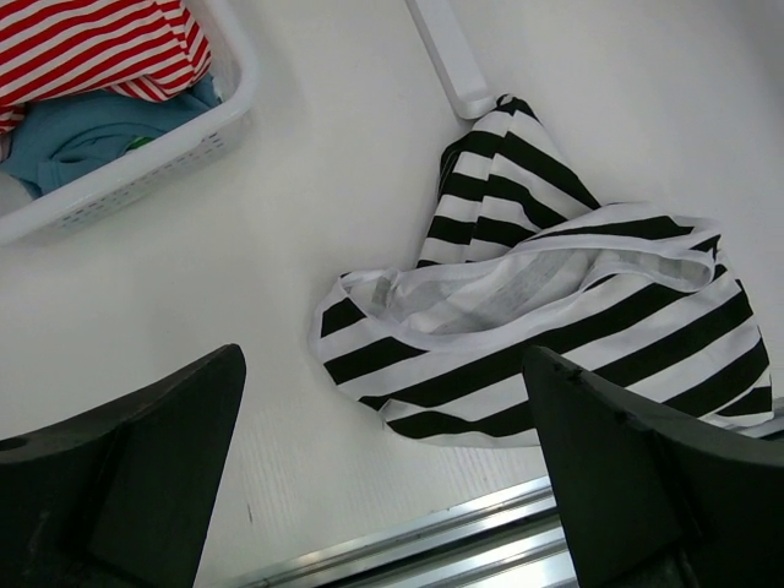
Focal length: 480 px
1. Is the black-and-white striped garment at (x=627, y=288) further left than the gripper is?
nope
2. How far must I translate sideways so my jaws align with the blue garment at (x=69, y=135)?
234 mm left
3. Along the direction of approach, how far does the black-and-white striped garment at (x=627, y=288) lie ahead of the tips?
~158 mm
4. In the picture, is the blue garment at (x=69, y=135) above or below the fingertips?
above
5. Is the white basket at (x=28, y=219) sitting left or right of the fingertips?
left
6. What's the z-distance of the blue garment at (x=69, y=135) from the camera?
~341 mm
